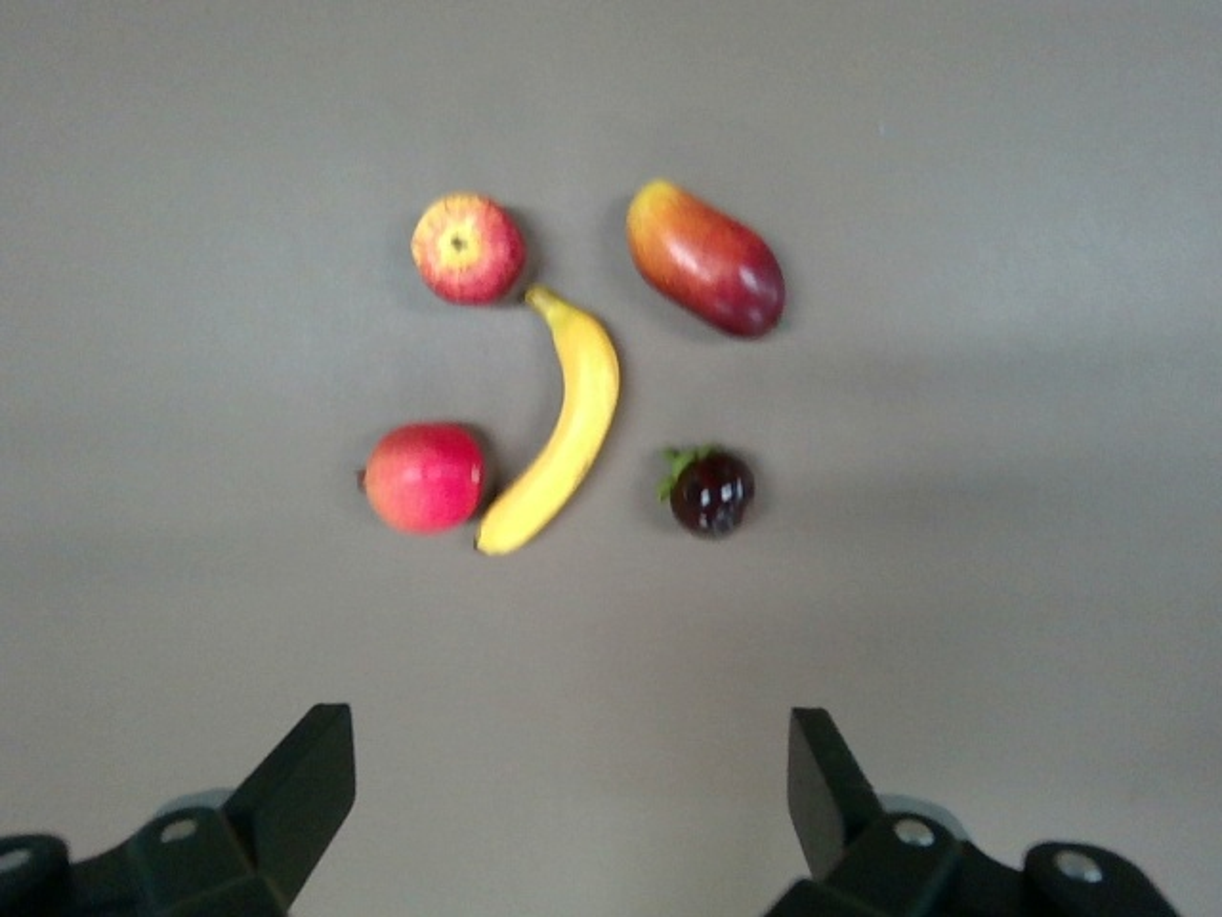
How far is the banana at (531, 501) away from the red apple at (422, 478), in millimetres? 76mm.
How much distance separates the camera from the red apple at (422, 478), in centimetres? 48.5cm.
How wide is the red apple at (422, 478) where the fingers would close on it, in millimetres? 80mm.
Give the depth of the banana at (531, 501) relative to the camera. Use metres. 0.514m.
